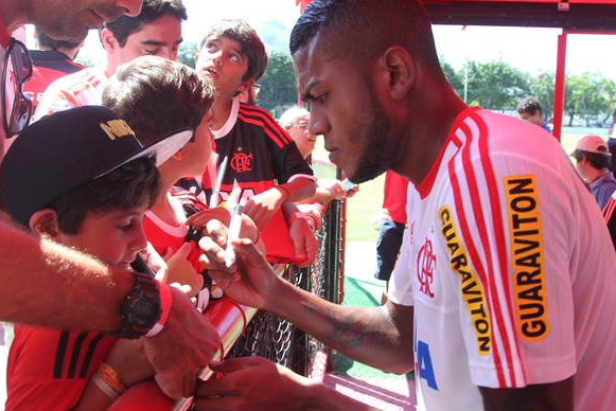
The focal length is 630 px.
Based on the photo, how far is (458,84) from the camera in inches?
1232

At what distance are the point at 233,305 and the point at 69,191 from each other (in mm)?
545

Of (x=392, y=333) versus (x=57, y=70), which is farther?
(x=57, y=70)

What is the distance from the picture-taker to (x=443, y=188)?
55.2 inches

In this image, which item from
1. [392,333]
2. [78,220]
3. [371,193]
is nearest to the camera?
[78,220]

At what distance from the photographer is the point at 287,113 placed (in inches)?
241

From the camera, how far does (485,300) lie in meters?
1.26

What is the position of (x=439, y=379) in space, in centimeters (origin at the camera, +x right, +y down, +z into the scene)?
(31, 41, 151)

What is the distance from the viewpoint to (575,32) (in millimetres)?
5834

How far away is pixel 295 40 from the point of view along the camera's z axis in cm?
189

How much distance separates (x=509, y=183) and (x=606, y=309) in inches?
17.6

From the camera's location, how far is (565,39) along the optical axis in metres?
5.91

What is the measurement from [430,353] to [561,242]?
42 cm

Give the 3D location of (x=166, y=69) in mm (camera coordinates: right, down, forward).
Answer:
(-554, -535, 2453)

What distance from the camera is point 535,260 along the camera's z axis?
1.25 m

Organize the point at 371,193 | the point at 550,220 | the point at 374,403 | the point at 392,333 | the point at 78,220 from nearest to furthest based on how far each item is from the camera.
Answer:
the point at 550,220, the point at 78,220, the point at 392,333, the point at 374,403, the point at 371,193

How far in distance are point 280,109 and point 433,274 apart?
28.5 m

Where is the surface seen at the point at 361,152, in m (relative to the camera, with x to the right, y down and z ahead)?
(0.15, -0.15, 1.78)

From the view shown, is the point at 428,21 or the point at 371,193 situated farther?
the point at 371,193

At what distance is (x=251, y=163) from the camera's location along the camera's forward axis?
3710mm

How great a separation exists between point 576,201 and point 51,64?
339 cm

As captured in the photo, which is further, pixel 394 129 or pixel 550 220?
pixel 394 129

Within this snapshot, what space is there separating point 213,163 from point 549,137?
7.92ft
